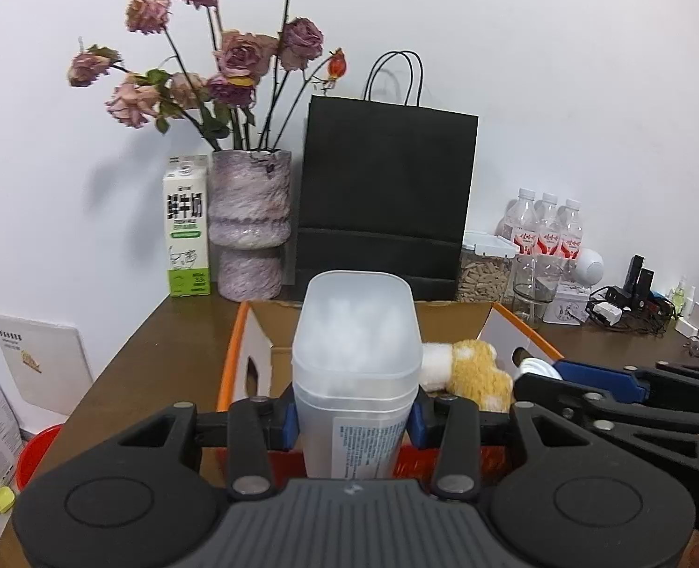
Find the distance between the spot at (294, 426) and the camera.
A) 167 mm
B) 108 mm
B) 108 mm
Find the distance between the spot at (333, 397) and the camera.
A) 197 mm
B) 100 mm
B) 100 mm
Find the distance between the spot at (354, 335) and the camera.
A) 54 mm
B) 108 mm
B) 108 mm
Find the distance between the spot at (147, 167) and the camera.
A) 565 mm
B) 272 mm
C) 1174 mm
A) 565 mm
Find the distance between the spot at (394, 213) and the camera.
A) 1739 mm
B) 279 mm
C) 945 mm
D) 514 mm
D) 514 mm
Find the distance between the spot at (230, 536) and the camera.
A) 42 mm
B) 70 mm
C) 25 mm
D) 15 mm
A) 42 mm
